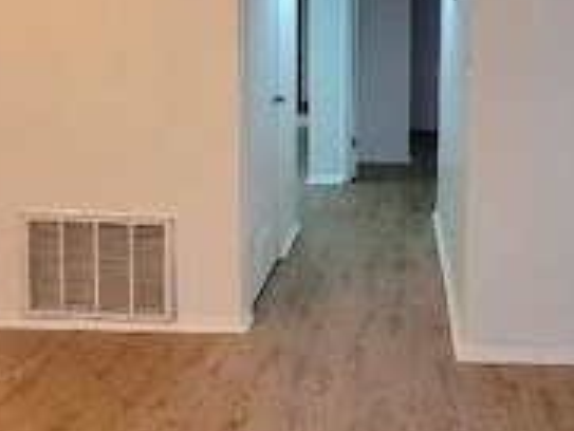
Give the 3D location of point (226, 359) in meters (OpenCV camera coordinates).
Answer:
(-0.22, 0.55, 3.67)

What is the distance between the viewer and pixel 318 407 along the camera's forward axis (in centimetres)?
320

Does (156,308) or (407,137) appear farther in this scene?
(407,137)

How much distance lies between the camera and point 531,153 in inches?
135

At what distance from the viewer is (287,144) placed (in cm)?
526

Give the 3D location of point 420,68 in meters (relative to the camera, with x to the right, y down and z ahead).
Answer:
(1.56, -1.71, 10.49)

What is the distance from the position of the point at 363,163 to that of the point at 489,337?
4.79m

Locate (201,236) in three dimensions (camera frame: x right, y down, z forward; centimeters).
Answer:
(-35, 8, 393)

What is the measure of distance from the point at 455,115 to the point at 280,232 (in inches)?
52.2

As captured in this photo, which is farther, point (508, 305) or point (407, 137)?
point (407, 137)

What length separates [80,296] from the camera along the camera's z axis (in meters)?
4.03

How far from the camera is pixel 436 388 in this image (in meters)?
3.36

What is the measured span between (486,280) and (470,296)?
0.30ft

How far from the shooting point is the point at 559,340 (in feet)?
11.7

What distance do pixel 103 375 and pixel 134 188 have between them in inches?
31.5

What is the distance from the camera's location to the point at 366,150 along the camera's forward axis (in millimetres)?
8433

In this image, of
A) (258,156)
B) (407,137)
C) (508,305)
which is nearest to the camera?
(508,305)

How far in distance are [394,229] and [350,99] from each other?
182 centimetres

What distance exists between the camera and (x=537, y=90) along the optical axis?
3.38m

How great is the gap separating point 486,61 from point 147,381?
171 centimetres

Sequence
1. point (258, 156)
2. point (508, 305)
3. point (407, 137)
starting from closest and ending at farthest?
point (508, 305)
point (258, 156)
point (407, 137)

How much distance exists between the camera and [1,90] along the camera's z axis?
3.86 meters
